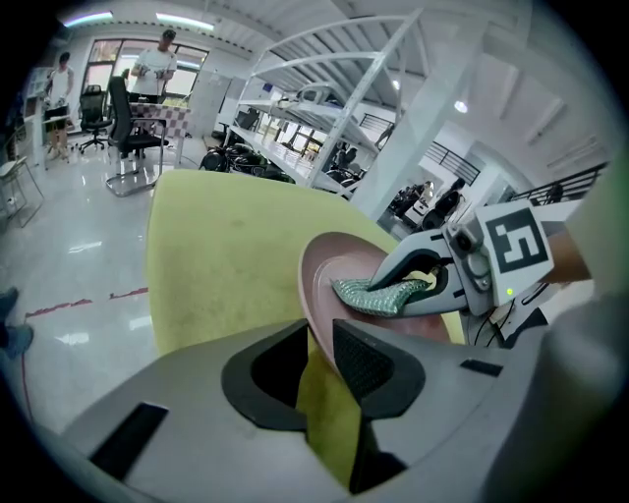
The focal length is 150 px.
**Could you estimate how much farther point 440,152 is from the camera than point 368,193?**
3.500 m.

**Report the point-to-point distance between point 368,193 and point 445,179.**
6.612 m.

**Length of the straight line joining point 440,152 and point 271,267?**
8.026 m.

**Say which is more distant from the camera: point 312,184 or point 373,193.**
Point 373,193.

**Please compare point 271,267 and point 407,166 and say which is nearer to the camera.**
Point 271,267.

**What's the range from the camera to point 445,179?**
4.692 m.

